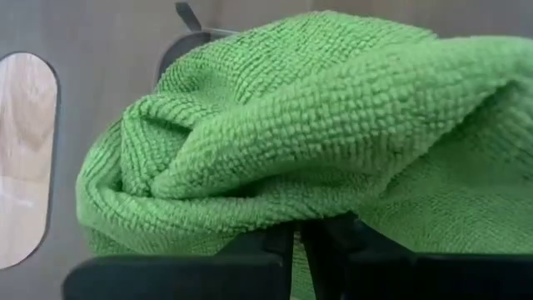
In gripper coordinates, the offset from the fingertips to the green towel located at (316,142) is 2 mm right, 35 mm up and 32 mm back.
